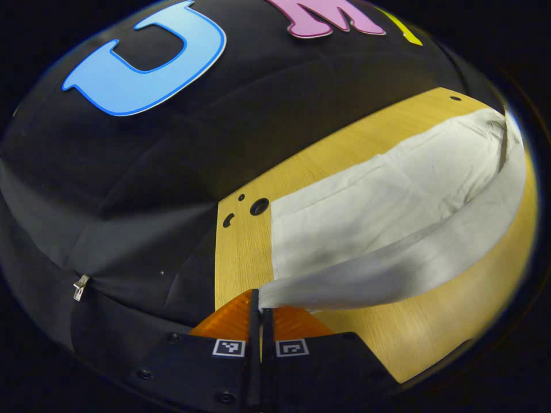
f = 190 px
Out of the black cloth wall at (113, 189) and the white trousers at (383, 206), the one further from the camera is the black cloth wall.
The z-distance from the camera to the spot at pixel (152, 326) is 33 cm.
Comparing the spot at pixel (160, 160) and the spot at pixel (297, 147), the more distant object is the spot at pixel (297, 147).
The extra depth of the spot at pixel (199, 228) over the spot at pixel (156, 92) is 32 cm.
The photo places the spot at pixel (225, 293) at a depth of 29 cm.
